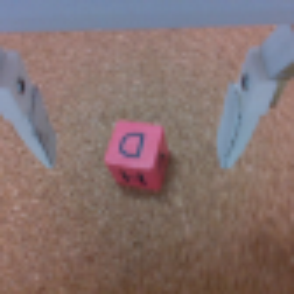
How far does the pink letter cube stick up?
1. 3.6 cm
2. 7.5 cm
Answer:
1
